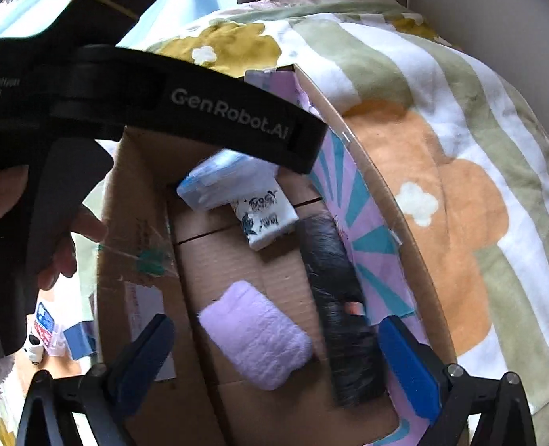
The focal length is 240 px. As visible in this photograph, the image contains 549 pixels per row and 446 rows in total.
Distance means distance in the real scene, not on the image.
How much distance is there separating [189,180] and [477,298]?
269 mm

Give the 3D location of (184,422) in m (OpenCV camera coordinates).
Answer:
(-0.057, 0.123, 0.106)

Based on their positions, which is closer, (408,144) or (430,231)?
(430,231)

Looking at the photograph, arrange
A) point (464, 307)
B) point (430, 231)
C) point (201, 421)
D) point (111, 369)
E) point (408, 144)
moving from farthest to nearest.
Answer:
point (408, 144), point (430, 231), point (464, 307), point (201, 421), point (111, 369)

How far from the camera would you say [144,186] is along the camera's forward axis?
7.61 inches

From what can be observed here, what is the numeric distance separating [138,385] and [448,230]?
0.811 feet

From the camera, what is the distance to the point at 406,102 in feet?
0.756

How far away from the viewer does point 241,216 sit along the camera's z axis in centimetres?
19.9

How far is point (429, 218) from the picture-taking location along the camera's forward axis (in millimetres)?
186

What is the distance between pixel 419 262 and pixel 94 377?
0.134 meters

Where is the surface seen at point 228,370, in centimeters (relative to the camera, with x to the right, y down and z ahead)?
(-3.6, 11.3, 16.0)

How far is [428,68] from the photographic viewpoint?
21.2 centimetres

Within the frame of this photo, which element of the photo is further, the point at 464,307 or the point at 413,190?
the point at 413,190

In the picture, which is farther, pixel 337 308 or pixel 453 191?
pixel 453 191

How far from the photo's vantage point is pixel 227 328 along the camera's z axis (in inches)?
5.85

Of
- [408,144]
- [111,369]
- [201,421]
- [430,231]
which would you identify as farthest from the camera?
[408,144]

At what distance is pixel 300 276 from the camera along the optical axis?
190mm

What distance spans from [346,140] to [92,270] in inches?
11.48

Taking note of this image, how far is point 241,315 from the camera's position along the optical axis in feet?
0.498

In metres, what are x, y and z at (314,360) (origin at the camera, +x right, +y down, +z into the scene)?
(0.030, 0.100, 0.156)

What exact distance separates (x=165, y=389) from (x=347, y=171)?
0.174m

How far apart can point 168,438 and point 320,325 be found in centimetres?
12.6

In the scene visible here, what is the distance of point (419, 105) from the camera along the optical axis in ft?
0.751
